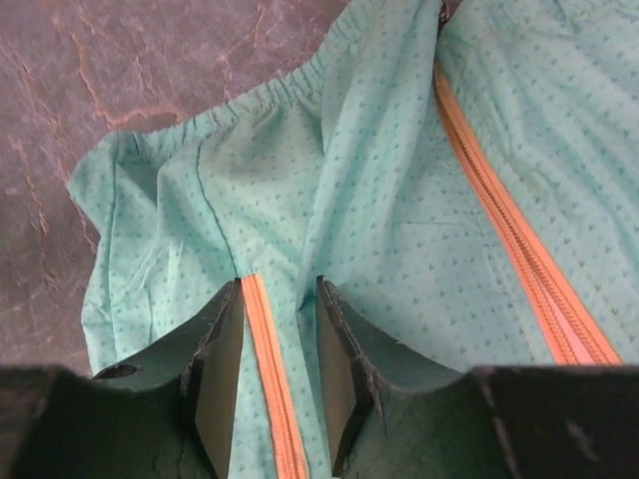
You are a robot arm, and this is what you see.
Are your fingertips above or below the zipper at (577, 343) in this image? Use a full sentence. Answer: The fingertips appear above the zipper at (577, 343) in the image.
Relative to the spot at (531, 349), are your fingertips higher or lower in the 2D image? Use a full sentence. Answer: In the 2D image, the fingertips appear higher than the spot at (531, 349).
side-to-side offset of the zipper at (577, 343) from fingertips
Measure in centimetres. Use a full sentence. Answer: The off-center distance of the zipper at (577, 343) from the gripper centerline is 10 cm to the right.
